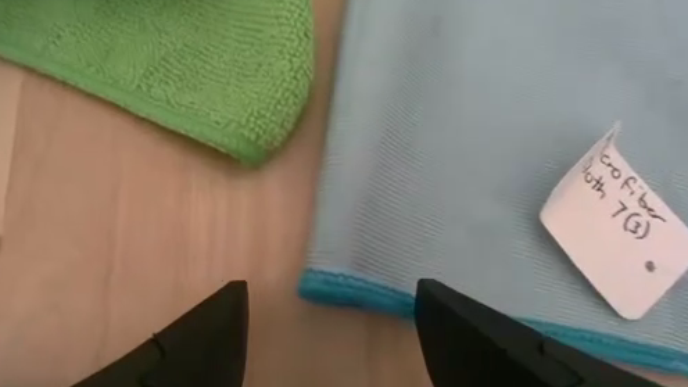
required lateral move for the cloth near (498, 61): right
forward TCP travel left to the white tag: 2.0 cm
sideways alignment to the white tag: right 8.3 cm
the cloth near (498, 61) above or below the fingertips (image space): above
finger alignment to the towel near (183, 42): left 4.0 cm, up 6.0 cm
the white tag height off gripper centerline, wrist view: up 1.0 cm
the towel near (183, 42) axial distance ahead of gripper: 3.3 cm
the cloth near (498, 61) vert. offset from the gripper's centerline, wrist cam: up 5.6 cm
